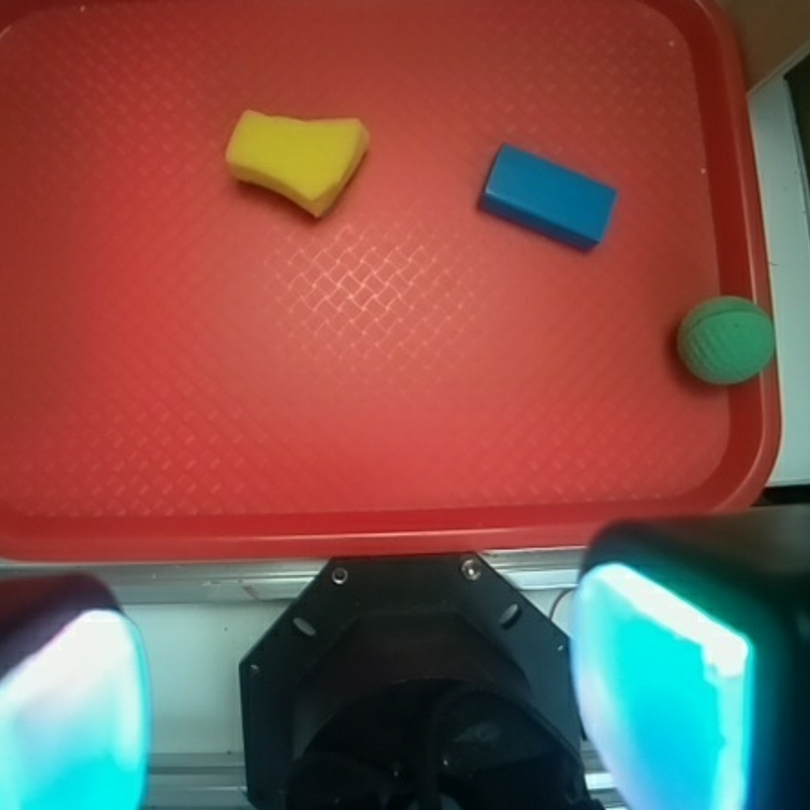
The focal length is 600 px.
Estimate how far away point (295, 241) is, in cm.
29.2
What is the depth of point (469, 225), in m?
0.295
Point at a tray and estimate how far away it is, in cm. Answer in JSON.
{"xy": [360, 519], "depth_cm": 28.1}
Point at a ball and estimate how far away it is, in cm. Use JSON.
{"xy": [724, 340], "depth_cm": 26.1}
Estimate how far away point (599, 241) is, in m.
0.283
